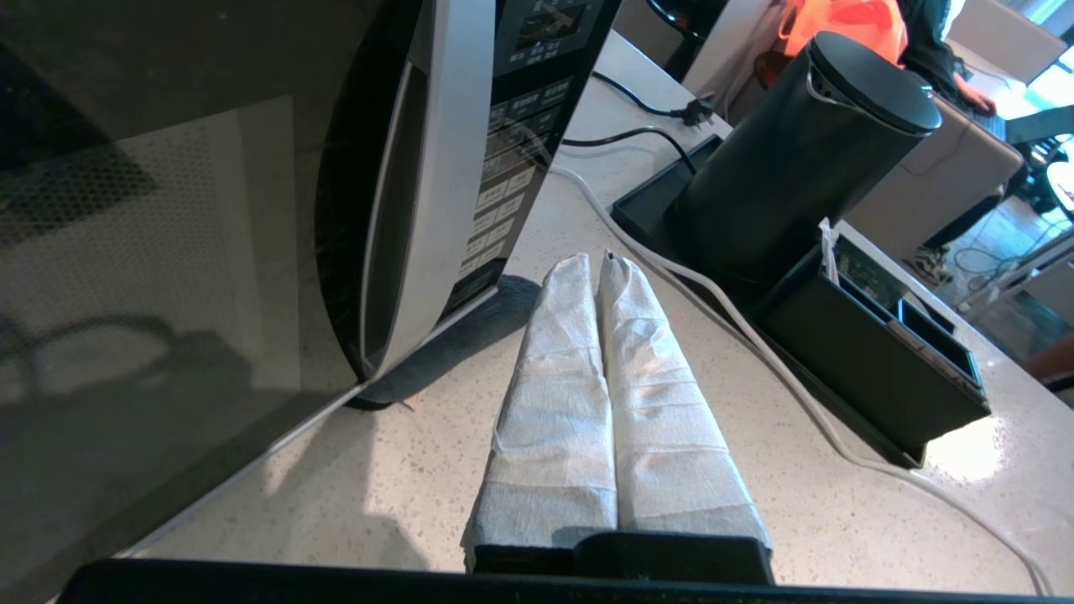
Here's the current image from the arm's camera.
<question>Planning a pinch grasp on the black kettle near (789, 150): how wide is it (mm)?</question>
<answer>115 mm</answer>
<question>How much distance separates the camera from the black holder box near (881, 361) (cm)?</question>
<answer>43.7 cm</answer>
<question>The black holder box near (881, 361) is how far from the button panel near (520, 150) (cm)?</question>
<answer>36.2 cm</answer>
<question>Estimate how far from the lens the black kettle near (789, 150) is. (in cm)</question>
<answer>42.2 cm</answer>
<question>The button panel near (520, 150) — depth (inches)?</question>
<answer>10.2 in</answer>
